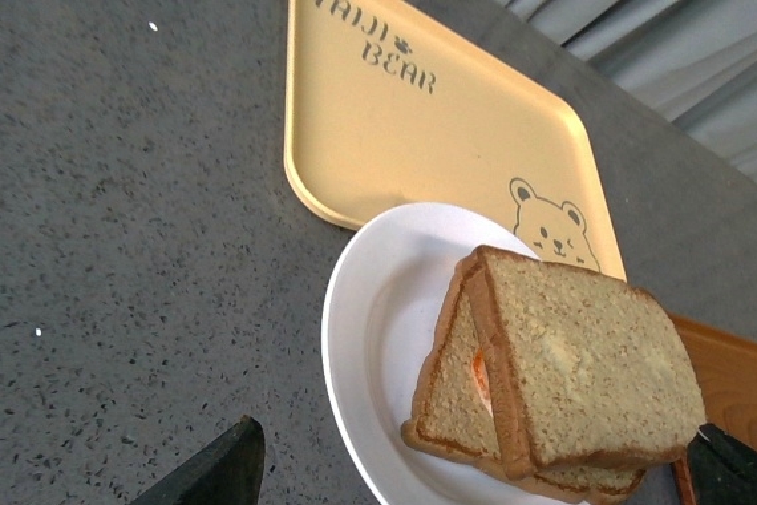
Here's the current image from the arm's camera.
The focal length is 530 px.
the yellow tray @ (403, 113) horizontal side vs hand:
Left.
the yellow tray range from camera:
14.4 inches.
